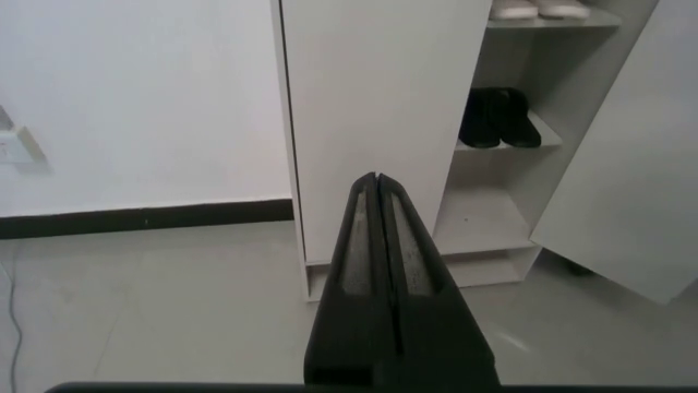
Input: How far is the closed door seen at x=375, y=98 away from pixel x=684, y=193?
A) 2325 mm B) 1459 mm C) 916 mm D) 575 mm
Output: D
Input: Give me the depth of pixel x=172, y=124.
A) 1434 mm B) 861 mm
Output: B
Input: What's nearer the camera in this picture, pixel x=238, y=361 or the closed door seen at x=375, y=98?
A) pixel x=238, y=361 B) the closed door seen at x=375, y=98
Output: B
